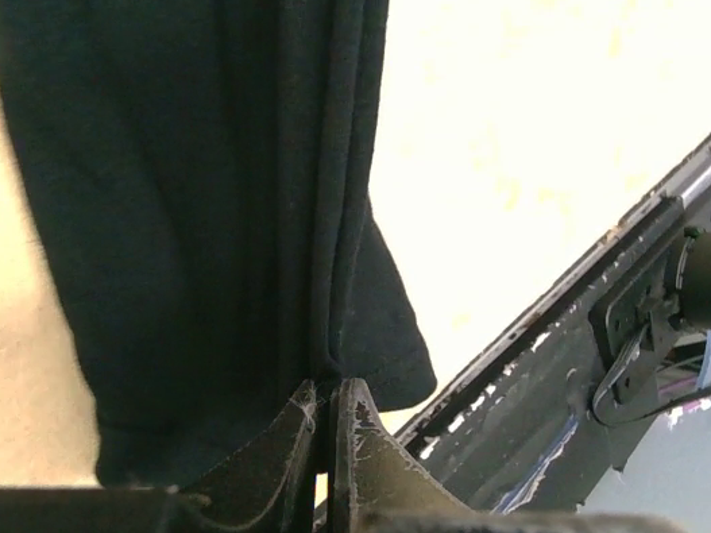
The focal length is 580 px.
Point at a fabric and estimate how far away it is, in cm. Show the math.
Pixel: (186, 74)
Edge pixels: (38, 230), (367, 192)
Apparent size = √((367 - 38)² + (230 - 192)²) = 331 px
Physical size ≈ 8.8 cm
Depth = focal length × physical size / apparent size = 580 × 8.8 / 331 = 15.4 cm
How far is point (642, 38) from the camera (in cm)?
33.5
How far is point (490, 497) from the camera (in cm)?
28.2
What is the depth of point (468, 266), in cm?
25.7
